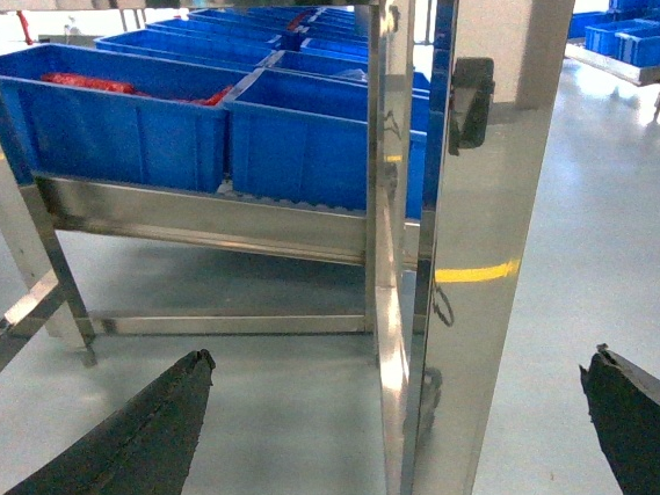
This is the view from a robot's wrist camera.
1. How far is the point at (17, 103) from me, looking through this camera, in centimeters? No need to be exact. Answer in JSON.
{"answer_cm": 82}
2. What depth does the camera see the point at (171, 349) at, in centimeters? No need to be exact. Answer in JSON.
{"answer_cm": 95}
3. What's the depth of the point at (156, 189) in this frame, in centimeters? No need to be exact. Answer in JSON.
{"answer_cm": 86}
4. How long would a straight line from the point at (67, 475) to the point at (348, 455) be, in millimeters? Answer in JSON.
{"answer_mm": 725}
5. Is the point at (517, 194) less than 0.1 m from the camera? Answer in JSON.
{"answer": false}
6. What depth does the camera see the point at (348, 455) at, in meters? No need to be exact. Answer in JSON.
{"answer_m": 0.73}
